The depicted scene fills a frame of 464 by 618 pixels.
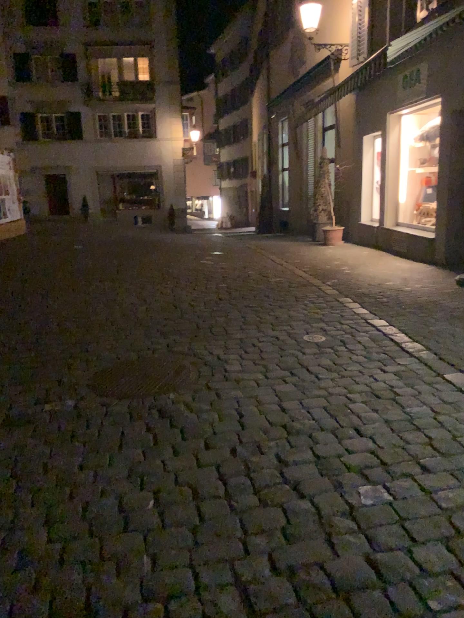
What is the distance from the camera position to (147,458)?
2.56 meters

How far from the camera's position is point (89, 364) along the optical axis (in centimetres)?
377

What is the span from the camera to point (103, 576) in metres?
1.81

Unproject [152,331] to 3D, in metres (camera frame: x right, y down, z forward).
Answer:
(-0.70, 0.25, 4.55)

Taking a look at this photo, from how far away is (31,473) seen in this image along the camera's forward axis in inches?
96.2

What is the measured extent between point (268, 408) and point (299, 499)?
2.95ft

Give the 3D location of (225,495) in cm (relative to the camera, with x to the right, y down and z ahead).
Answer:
(-3, 85, 226)

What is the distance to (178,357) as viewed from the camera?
12.8 ft

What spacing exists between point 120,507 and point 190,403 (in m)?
1.00

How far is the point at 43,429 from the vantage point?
2.84m

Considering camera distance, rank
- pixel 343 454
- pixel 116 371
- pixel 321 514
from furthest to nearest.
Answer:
pixel 116 371, pixel 343 454, pixel 321 514

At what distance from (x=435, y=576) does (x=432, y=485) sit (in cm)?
53

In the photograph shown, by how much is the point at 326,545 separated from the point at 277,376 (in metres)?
1.66

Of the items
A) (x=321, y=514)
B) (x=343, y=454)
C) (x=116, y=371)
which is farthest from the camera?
(x=116, y=371)

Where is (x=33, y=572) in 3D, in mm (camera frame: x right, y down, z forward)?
(-707, 969, 1834)

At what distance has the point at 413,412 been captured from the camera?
2910 millimetres

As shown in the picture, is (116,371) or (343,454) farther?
(116,371)

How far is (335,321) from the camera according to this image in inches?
187

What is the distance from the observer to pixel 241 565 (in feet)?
6.09

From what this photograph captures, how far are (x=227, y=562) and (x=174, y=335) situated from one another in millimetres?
2667

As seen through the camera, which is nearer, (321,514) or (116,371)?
(321,514)

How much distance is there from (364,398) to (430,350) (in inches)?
40.4
